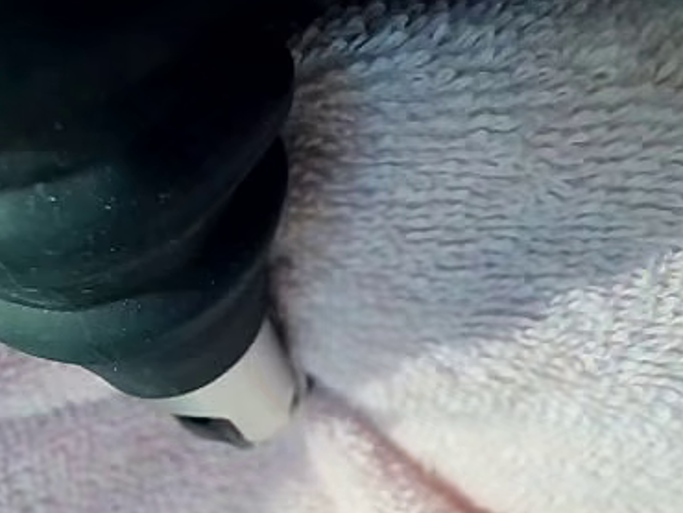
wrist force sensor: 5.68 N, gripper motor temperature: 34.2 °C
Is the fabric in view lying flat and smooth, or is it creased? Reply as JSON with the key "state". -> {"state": "creased"}
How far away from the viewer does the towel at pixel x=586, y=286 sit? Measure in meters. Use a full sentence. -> From the viewpoint of this photo, the towel at pixel x=586, y=286 is 0.069 meters away.
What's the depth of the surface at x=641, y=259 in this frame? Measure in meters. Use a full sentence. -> The surface at x=641, y=259 has a depth from the camera of 0.066 meters.
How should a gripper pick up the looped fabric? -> Pinch a raised fold, then lift gently.
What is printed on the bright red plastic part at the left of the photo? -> The plastic part at the left is dark, nearly black with a greenish tint, not bright red, and no printing can be seen on it.
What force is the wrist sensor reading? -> The wrist force sensor reads 5.68 N.
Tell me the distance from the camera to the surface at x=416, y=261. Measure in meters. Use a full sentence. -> The camera's distance to the surface at x=416, y=261 comes out to 0.070 meters.
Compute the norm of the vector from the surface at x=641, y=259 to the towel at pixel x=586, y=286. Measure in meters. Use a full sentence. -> The towel at pixel x=586, y=286 lies at a distance from the surface at x=641, y=259 of about 0.007 meters.
